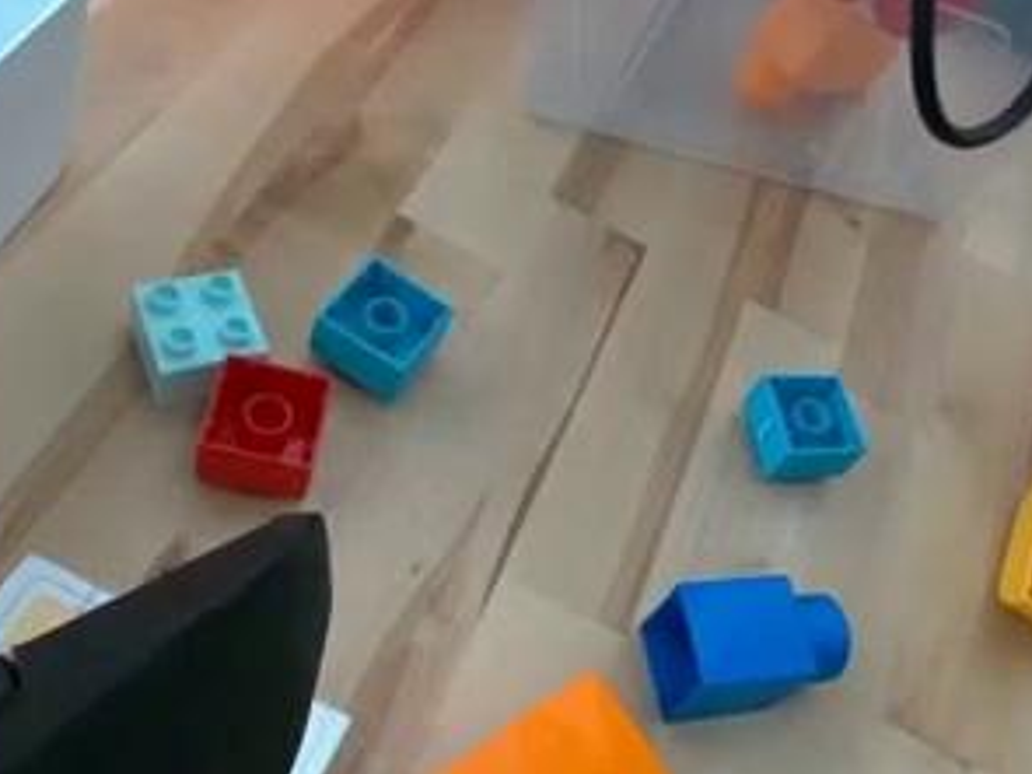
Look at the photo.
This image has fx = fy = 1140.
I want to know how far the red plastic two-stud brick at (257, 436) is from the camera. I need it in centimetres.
About 31.7 centimetres.
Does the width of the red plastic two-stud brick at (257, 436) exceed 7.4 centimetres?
No.
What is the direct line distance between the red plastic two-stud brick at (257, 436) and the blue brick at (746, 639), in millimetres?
About 150 millimetres.
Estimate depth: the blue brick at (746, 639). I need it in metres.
About 0.326 metres.
